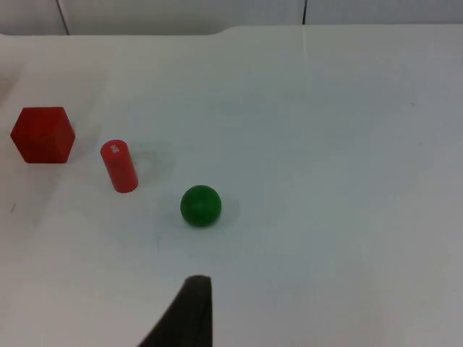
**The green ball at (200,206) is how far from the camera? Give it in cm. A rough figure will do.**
45 cm.

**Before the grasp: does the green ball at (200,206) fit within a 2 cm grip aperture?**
No.

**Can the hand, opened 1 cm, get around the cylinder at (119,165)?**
No.

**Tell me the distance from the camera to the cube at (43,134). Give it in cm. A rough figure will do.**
51 cm.

